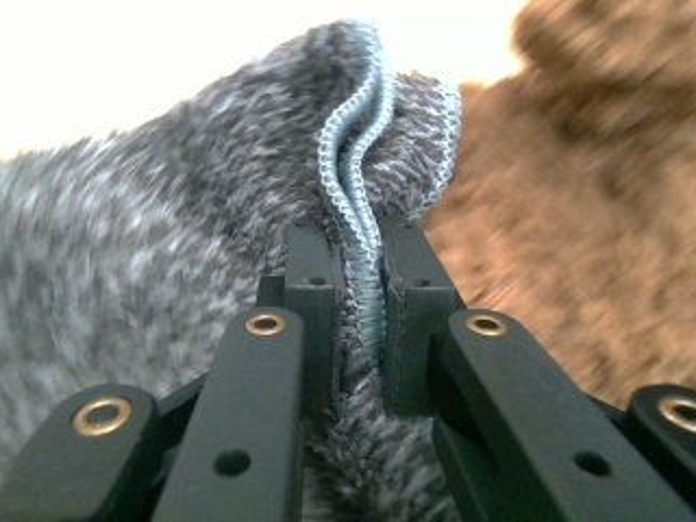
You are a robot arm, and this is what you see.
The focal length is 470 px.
Question: How far from the camera would you say the spot at pixel 344,88 is?
Answer: 10.6 cm

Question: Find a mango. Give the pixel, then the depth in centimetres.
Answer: no mango visible

Question: Find a grey cloth and give the pixel.
Answer: 129,270

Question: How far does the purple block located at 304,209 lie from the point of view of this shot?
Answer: can't see any purple block

Question: The spot at pixel 179,61 or the spot at pixel 46,225: which one is nearer the camera?
Answer: the spot at pixel 46,225

